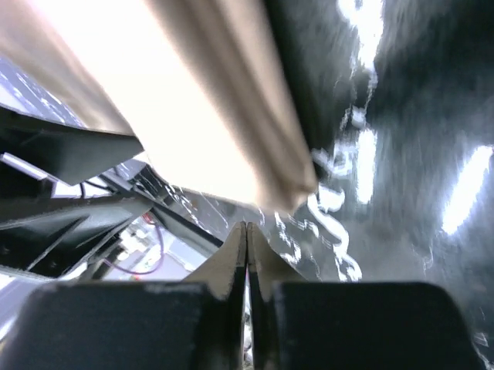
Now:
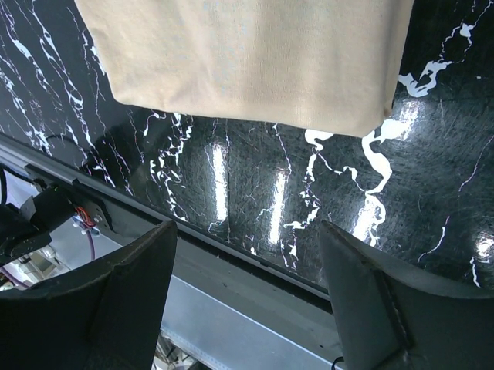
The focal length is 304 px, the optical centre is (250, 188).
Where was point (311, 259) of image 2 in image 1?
hidden
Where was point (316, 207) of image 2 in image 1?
[298, 248]
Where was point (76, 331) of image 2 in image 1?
on the gripper
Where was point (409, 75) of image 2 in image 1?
[323, 152]
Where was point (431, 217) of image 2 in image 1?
hidden
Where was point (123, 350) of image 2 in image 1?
on the gripper
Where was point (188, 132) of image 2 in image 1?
hidden
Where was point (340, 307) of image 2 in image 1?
on the gripper
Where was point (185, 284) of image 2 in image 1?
hidden
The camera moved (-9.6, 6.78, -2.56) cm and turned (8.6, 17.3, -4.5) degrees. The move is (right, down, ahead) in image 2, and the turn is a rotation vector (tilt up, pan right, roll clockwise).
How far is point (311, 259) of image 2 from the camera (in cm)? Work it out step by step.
Match in image 1: hidden, so can't triangulate
Depth ≈ 30.6 cm
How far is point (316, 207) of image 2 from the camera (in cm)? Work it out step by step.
Match in image 1: (298, 248)
Lens distortion: small
With the camera's turn undone = (298, 248) rotated by (-8.6, -17.3, 4.5) degrees = (199, 298)
Disparity in x = 199 - 316 = -117 px
Pixels from centre = 199 - 250 = -51 px
Depth = (focal length × move right - pixels from centre × move ahead) / disparity = (304 × (-9.6) - (-51) × (-2.56)) / (-117) = (-2918.4 - 130.56) / (-117) = -3048.96 / (-117) = 26.1 cm
